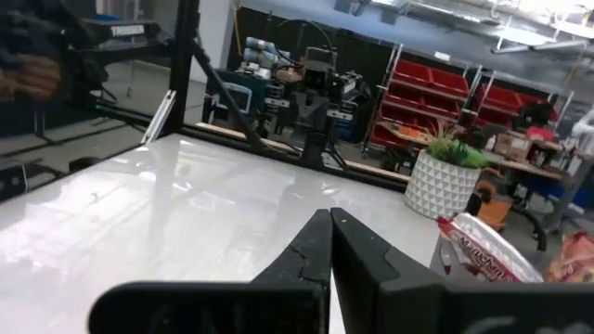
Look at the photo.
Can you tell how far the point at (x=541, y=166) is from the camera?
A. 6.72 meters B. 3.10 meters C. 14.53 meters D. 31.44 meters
B
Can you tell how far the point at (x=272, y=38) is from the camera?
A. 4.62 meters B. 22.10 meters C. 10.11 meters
A
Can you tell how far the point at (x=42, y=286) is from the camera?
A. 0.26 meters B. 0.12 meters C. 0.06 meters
A
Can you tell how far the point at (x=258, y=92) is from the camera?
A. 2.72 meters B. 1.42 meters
A
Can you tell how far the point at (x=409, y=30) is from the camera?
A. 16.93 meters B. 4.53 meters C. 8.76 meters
B
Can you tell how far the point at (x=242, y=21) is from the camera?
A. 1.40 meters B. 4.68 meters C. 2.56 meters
B
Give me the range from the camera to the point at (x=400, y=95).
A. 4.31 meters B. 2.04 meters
A
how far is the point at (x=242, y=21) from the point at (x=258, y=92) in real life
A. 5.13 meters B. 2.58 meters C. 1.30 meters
B
